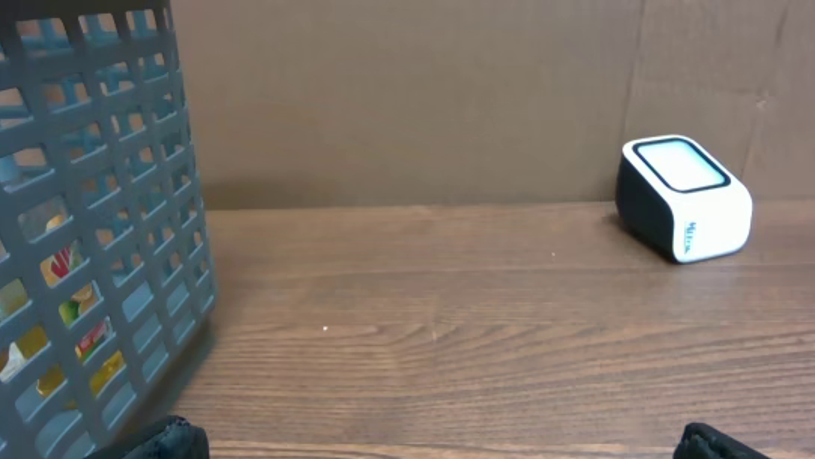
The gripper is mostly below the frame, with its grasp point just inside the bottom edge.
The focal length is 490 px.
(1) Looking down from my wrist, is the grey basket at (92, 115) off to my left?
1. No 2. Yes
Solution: 2
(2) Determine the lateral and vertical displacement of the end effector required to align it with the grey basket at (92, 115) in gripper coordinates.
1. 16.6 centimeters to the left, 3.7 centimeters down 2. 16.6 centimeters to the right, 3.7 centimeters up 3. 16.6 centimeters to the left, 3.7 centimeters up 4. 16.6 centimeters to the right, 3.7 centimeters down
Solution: 3
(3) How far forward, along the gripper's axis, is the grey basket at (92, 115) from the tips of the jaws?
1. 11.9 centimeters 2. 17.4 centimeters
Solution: 2
